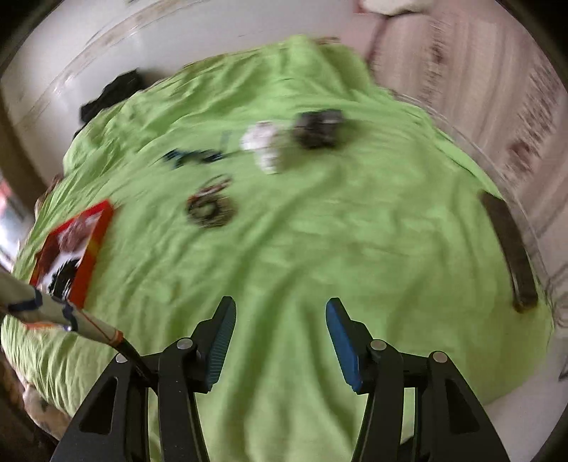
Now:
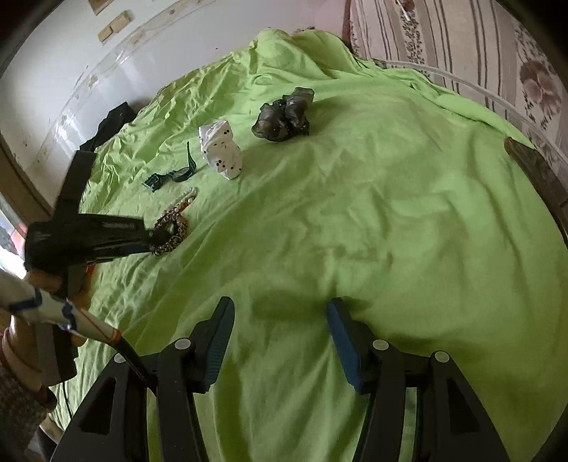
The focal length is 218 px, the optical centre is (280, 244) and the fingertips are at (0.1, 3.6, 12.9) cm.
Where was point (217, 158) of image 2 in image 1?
[270, 156]
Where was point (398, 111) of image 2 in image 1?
[407, 147]
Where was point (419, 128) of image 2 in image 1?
[422, 166]
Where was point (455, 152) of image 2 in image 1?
[444, 189]
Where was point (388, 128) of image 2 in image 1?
[400, 161]
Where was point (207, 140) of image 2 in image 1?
[261, 137]
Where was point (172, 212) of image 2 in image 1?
[207, 193]
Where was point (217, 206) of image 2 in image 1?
[260, 196]
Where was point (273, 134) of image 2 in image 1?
[306, 142]
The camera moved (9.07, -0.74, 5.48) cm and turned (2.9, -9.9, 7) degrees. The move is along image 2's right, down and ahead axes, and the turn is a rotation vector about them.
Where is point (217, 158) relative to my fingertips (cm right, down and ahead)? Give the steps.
Match in image 1: (270, 156)
Lens distortion: small
With the camera's turn undone = (270, 156) rotated by (-2.9, 9.9, -7) degrees = (298, 168)
Shift in x = 298 - 217 = 81 px
Pixels from centre = 298 - 280 = 18 px
Depth = (focal length * move right - pixels from centre * move ahead) / shift = (218 * 9.07 - 18 * 5.48) / 81 = (1977.26 - 98.64) / 81 = 1878.62 / 81 = 23.2 cm
Right of the camera: about -7.4 cm
Down from the camera: about -10.0 cm
From the fingertips = (right, down, depth) - fingertips = (-7.4, -10.0, 23.2) - (0.1, 3.6, 12.9) = (-7.5, -13.6, 10.3) cm
Is that point where the fingertips would close? no
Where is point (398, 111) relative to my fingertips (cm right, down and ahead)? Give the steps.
Match in image 1: (407, 147)
Lens distortion: too large to triangulate
Depth by eye: about 21.1 cm
Right of the camera: about 15.1 cm
Down from the camera: about -17.1 cm
From the fingertips = (right, down, depth) - fingertips = (15.1, -17.1, 21.1) - (0.1, 3.6, 12.9) = (15.0, -20.7, 8.2) cm
Is that point where the fingertips would close? no
